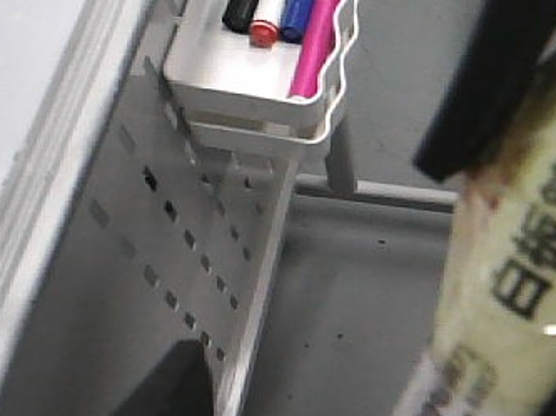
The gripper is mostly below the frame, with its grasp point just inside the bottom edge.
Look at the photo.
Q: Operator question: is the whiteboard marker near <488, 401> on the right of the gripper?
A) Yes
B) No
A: A
